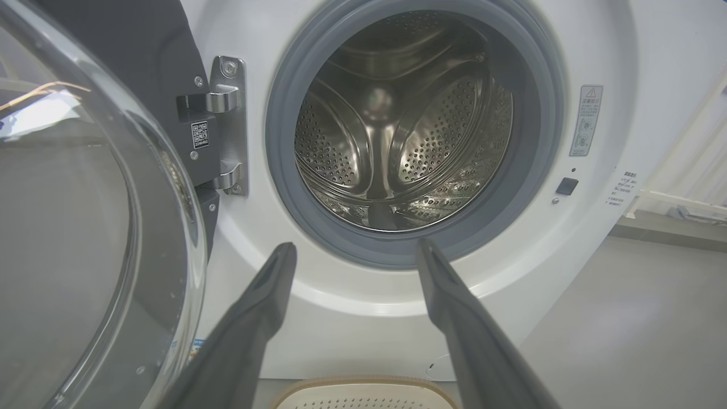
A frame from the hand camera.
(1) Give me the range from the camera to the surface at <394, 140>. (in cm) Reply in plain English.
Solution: Maybe 60.6 cm.
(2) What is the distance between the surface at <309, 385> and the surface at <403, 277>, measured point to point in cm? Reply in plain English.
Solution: I get 20.4 cm.
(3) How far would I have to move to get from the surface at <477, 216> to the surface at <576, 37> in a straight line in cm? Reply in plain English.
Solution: Just about 22.3 cm.
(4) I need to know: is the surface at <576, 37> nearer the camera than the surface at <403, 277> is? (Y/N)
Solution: Y
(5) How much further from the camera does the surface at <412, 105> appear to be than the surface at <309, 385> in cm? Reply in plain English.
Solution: Close to 17.1 cm.
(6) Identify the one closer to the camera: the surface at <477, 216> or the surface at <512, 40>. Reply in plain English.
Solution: The closer one is the surface at <512, 40>.
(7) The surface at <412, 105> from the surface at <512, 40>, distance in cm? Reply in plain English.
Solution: Around 32.3 cm, point to point.
